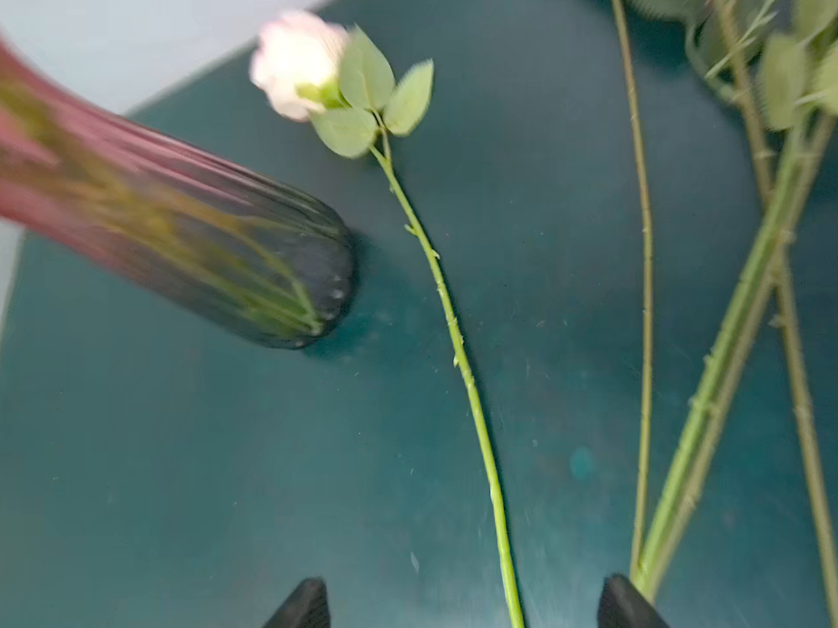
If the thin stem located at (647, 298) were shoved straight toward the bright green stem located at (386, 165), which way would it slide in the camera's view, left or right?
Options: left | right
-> left
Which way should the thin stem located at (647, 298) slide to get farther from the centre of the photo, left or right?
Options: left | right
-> right
